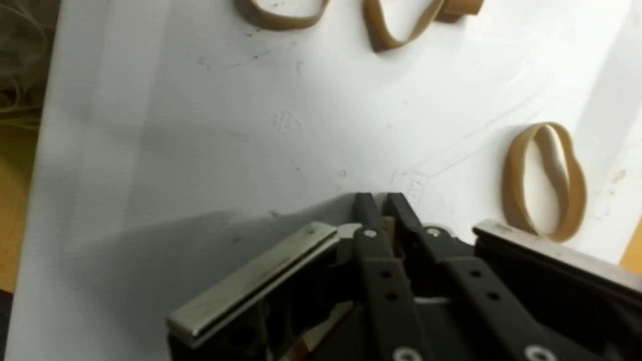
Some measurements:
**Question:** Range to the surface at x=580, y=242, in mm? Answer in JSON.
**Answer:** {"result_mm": 177}

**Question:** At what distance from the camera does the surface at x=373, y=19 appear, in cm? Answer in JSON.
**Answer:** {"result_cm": 15.9}

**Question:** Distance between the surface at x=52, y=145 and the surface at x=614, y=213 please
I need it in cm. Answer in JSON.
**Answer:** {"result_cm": 26.1}

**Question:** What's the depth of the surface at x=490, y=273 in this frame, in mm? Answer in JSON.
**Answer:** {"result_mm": 98}

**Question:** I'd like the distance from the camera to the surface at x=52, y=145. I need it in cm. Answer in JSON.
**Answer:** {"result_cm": 16.5}

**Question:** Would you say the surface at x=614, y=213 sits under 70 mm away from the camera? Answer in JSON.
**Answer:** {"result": false}

